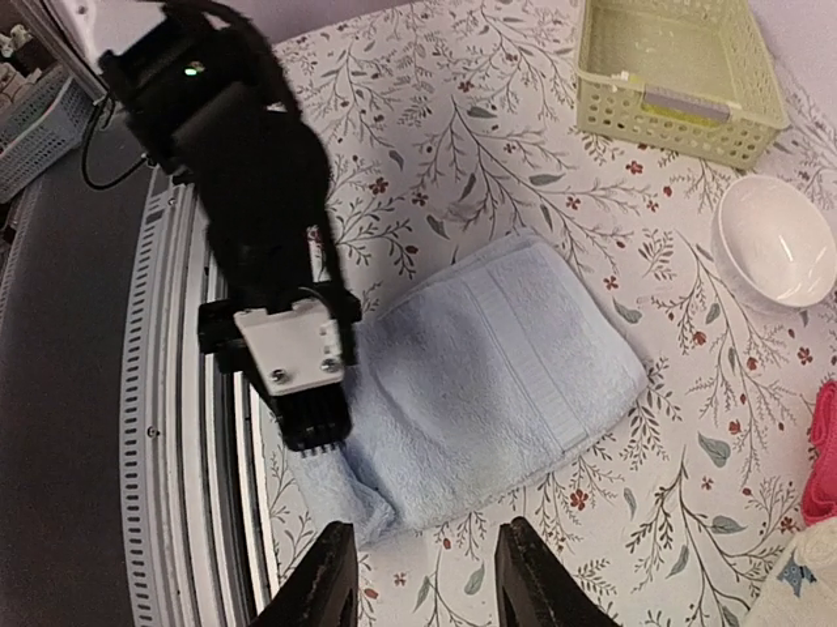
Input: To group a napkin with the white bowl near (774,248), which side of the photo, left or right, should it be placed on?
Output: Right
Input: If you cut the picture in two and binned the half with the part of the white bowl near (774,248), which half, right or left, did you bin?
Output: Right
